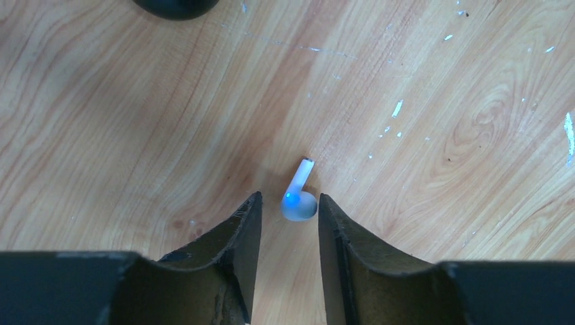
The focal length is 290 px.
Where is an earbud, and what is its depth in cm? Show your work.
Position in the image: (298, 201)
Edges: (299, 166), (299, 221)
Size in pixels = 221 - 166 = 55 px
True size ≈ 2.9 cm
Distance = focal length · true size / size in pixels = 290 · 2.9 / 55 = 15.3 cm
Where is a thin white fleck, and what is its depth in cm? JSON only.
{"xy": [400, 103], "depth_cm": 14.2}
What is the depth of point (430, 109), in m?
0.145
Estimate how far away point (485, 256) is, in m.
0.190
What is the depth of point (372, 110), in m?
0.142
